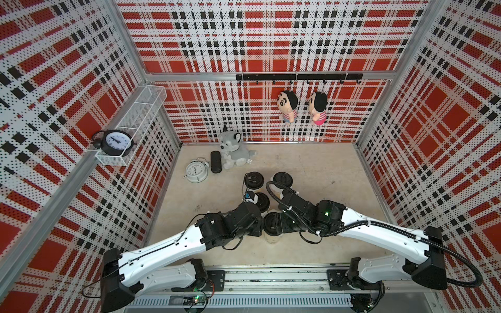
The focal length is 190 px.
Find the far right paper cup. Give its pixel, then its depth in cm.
(271, 240), 85.6 cm
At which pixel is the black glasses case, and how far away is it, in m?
(215, 156), 1.151 m
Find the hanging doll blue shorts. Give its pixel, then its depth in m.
(287, 100), 0.930 m
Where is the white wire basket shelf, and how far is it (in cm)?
(125, 138), 67.4 cm
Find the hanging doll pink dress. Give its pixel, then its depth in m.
(318, 101), 0.975 m
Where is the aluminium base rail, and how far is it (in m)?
(230, 290), 0.730 m
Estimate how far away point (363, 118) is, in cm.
113.8
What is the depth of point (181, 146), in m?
1.250
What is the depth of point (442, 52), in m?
0.703
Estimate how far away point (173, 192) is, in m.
1.021
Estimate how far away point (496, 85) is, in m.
0.545
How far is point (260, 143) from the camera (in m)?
1.282
